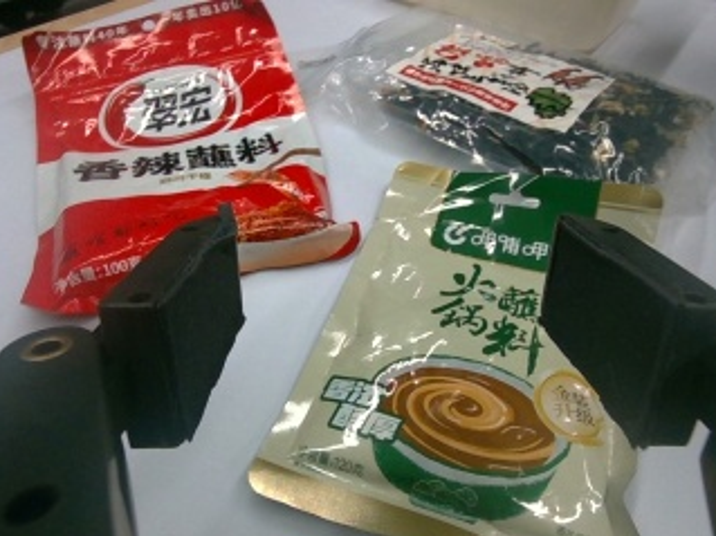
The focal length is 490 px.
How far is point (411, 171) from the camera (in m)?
0.27
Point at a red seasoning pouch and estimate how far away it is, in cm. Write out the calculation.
Pixel: (173, 144)
Edges: (39, 177), (311, 128)
Size in the image = √((311 − 39)² + (177 − 128)²) = 276 px
Physical size ≈ 15.5 cm
Depth = focal length × physical size / size in the image = 490 × 15.5 / 276 = 27.5 cm
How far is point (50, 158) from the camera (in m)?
0.28
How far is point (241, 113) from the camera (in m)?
0.30
